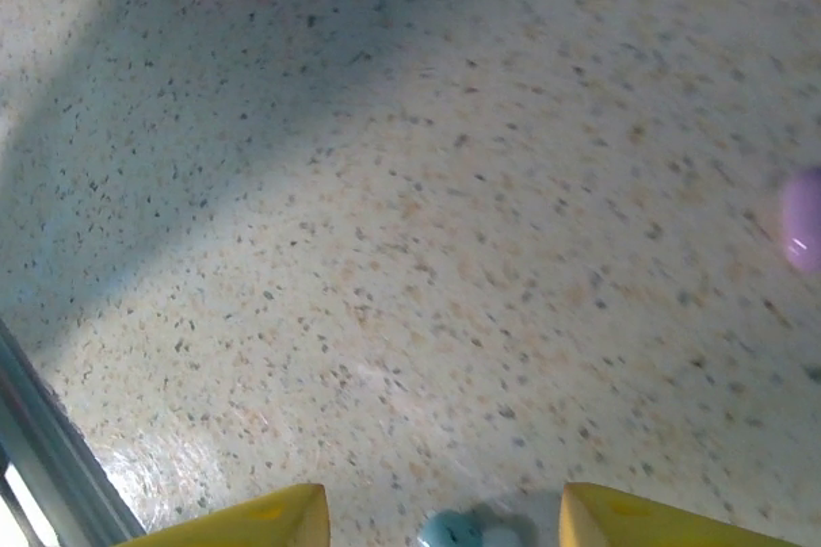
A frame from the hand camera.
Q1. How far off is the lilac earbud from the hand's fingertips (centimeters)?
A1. 9.1 centimeters

